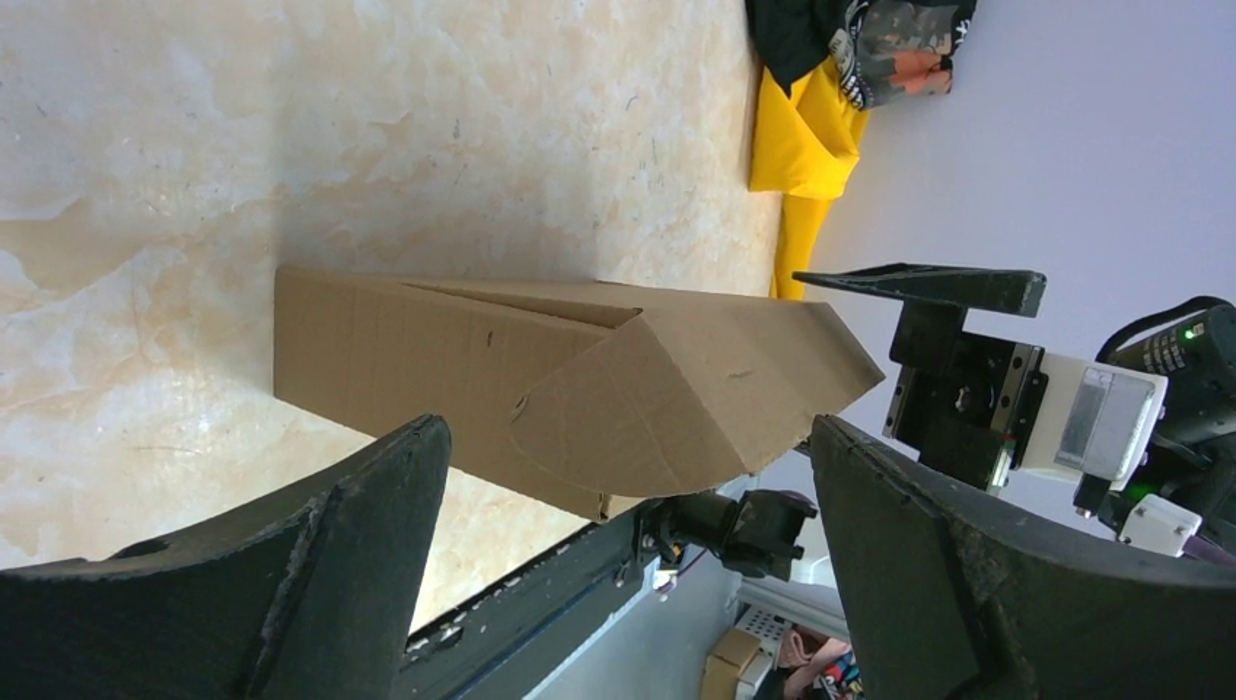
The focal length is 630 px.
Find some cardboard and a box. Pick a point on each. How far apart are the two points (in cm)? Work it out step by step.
Cardboard: pixel (735, 649), depth ≈ 95.6 cm
Box: pixel (624, 394), depth ≈ 18.8 cm
Offset in the image plane ≈ 47.3 cm
Depth offset = 95.6 − 18.8 = 76.8 cm
Distance = √(offset in the image plane² + depth offset²) = √(47.3² + 76.8²) = 90.2 cm
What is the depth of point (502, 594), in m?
0.474
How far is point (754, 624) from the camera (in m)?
0.998
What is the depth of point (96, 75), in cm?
21.1
